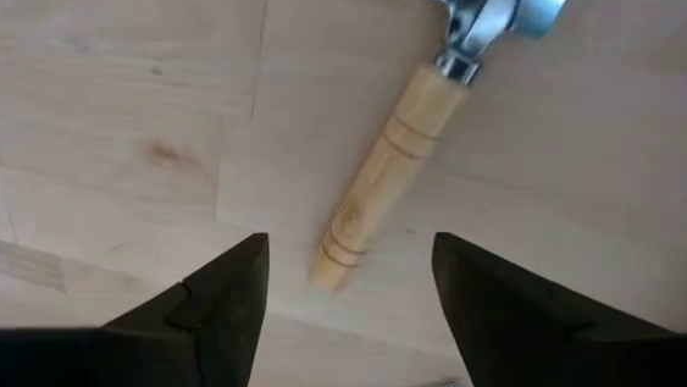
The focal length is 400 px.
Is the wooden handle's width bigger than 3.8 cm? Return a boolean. False
